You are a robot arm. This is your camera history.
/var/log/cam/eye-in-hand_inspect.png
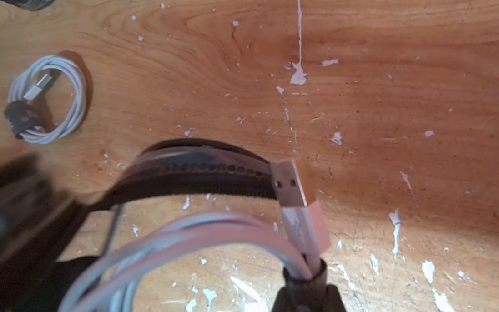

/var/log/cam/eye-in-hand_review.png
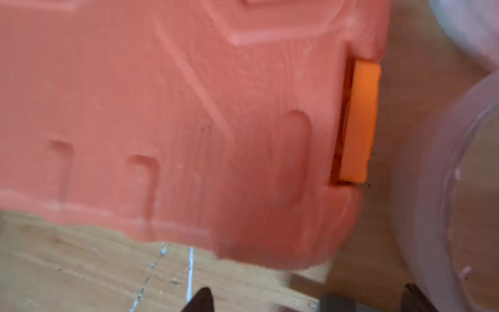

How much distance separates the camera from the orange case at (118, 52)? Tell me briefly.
Roughly 0.096 m from the viewpoint.
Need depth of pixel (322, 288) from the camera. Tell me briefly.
Estimated at 0.130 m.
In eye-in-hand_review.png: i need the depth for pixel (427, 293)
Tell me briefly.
Maybe 0.083 m.
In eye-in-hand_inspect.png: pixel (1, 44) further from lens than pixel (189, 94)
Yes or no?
yes
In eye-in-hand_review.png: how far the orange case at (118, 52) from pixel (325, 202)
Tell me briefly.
Roughly 0.071 m in a straight line.
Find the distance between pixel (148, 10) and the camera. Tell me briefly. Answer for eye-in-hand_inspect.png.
Somewhere near 0.240 m.
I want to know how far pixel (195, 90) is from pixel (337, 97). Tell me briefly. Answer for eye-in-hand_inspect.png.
approx 0.099 m
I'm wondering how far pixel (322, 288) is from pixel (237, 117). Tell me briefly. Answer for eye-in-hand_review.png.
They're about 0.084 m apart.
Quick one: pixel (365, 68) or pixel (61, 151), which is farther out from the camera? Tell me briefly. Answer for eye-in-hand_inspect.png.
Pixel (61, 151) is more distant.
